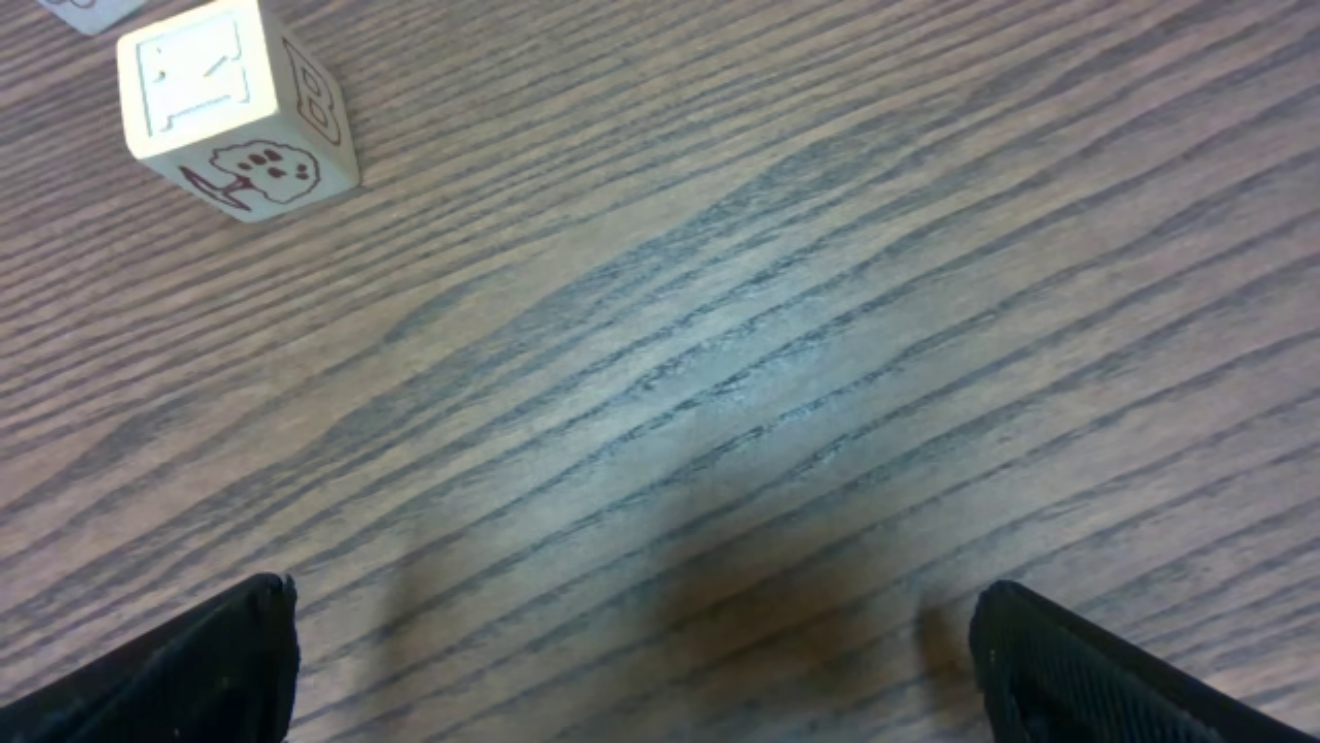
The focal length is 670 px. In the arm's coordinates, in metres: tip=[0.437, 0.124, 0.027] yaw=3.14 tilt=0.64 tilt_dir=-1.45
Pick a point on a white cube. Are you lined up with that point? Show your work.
White cube: pixel (227, 116)
Going straight down, the gripper lands at: (668, 586)
Gap right in the picture ≈ -0.082 m
Gap up in the picture ≈ 0.086 m
Picture right, in the arm's axes = (cos(yaw), sin(yaw)) = (cos(3.14), sin(3.14)) = (-1.000, 0.002)
Picture up, in the arm's axes = (-sin(yaw), cos(yaw)) = (-0.002, -1.000)
Move = gap right × picture right + gap up × picture up = -0.082 × (-1.000, 0.002) + 0.086 × (-0.002, -1.000) = (0.082, -0.086) m
Target = tip + move = (0.437, 0.124) + (0.082, -0.086) = (0.519, 0.038) m
Length of the move = √(0.082² + (-0.086)²) = 0.119 m
Lined up (within 0.02 m)? 0.119 ≥ 0.02, so no
